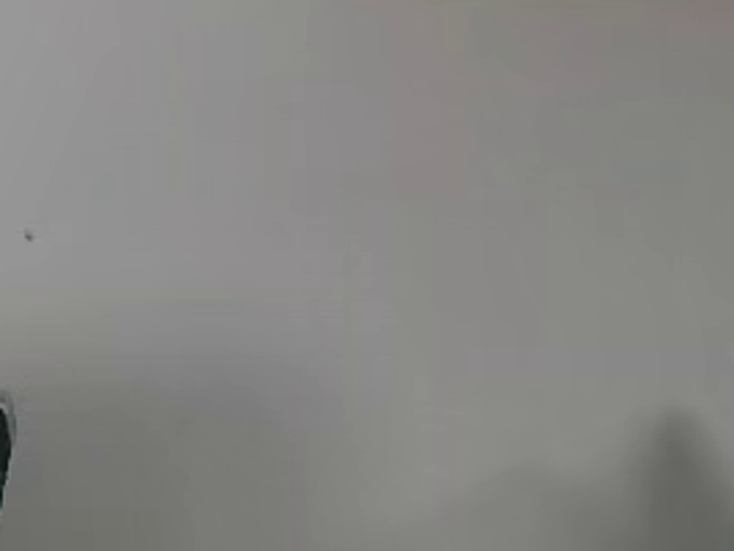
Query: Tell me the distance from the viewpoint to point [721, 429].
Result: 120mm
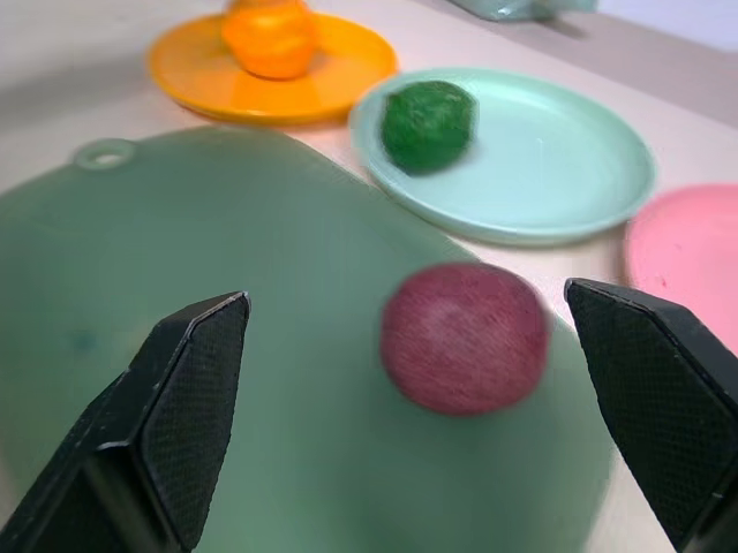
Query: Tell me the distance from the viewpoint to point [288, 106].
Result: 347mm
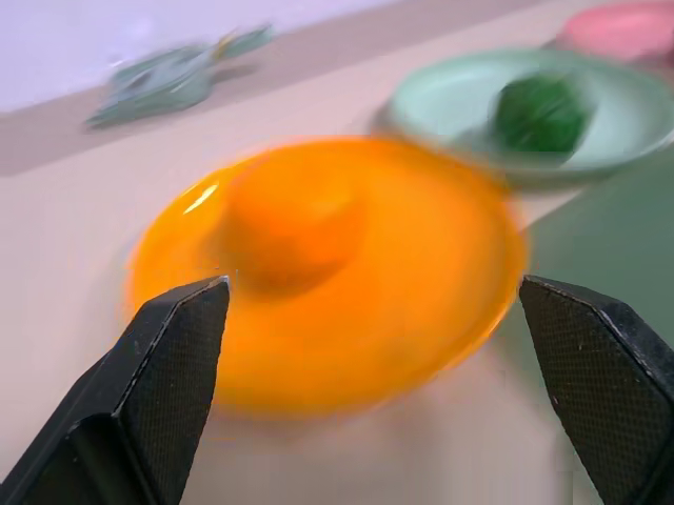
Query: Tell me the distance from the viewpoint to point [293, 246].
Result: 195mm
